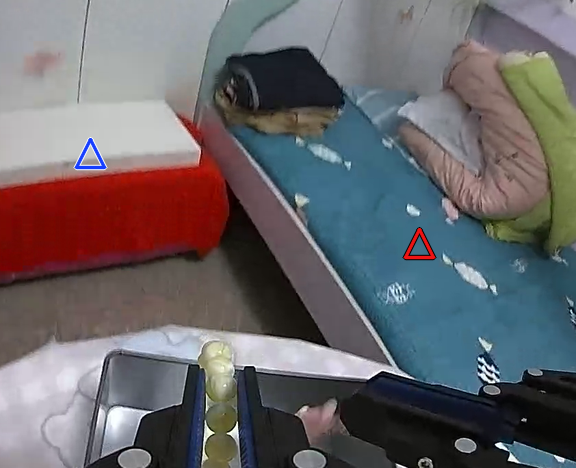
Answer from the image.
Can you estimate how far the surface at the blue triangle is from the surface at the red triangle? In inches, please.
31.9 inches
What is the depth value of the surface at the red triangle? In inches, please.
38.8 inches
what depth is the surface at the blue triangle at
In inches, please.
35.5 inches
